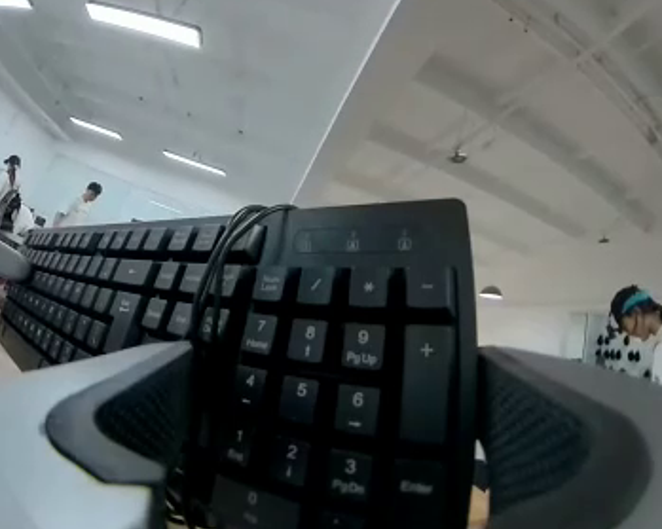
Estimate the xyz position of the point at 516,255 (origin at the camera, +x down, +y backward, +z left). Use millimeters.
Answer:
(-92, -6011, -4295)

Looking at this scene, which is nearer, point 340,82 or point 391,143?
point 340,82

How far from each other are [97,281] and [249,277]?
10.0 centimetres

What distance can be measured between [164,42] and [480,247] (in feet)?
22.822

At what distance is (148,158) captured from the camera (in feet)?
17.261

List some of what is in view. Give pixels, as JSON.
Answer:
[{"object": "thin black cable", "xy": [211, 300]}]

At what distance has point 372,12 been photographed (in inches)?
73.54

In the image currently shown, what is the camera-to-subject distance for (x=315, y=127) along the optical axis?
12.782 feet

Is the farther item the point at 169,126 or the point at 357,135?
the point at 169,126

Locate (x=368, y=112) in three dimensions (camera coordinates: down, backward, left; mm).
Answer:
(-741, -1271, -191)

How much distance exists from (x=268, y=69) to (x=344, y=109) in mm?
2398

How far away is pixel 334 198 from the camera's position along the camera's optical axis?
568.2cm

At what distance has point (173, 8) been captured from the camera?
209.6 centimetres

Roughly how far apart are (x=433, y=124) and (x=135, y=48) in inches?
167.58

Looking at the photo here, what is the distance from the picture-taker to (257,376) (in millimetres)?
108

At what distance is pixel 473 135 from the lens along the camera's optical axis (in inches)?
114.61

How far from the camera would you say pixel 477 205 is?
4.635 meters

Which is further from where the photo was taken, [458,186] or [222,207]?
[222,207]
